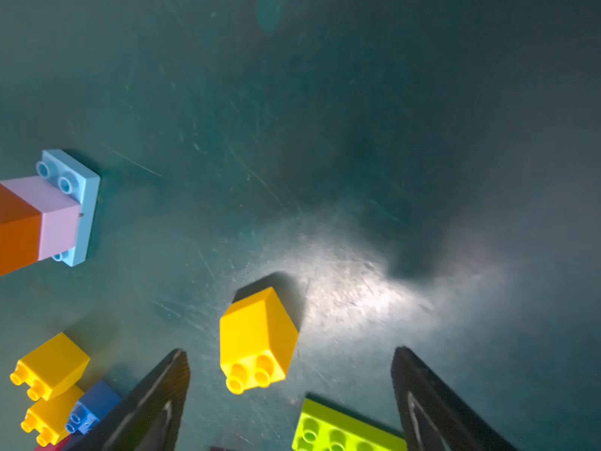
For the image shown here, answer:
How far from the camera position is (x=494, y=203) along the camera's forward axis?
107 millimetres

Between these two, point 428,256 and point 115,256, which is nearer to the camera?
point 428,256

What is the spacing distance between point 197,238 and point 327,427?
0.413 ft

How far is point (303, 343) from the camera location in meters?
0.15

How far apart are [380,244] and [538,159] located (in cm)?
6.2

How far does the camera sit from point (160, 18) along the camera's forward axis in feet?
0.36

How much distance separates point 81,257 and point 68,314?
6.1 cm

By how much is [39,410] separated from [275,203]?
0.819 feet

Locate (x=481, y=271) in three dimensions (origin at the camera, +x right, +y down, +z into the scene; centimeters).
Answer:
(7.7, 1.8, 11.5)

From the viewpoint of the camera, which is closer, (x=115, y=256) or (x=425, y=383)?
(x=425, y=383)

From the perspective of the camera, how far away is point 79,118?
13.5 cm

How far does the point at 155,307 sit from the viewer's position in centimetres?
16.3

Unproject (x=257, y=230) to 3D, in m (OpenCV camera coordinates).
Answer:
(-0.023, 0.002, 0.132)

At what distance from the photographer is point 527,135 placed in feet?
0.32

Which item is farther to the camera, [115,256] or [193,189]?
[115,256]

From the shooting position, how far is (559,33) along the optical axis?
0.09 meters

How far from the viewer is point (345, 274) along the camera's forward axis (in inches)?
5.06
